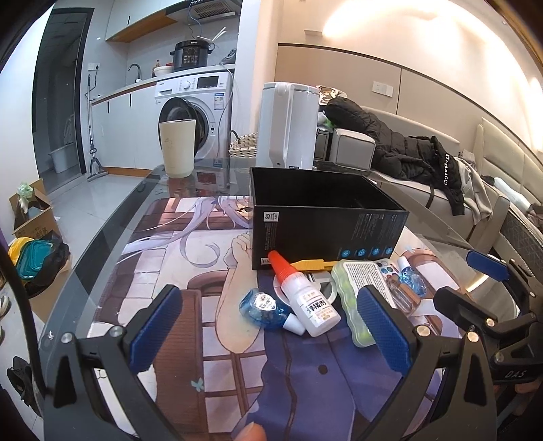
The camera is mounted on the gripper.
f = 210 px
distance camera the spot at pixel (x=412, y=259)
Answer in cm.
Roughly 24.3 centimeters.
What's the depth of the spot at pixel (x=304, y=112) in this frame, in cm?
Close to 39.9 centimeters.
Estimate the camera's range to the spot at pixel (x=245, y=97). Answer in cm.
I'd say 107.2 centimeters.
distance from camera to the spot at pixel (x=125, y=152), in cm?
Looks like 154.0 centimeters.
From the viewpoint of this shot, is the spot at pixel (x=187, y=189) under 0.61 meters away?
Yes.
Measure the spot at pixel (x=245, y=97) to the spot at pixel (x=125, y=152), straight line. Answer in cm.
Best guess: 131.6 centimeters.
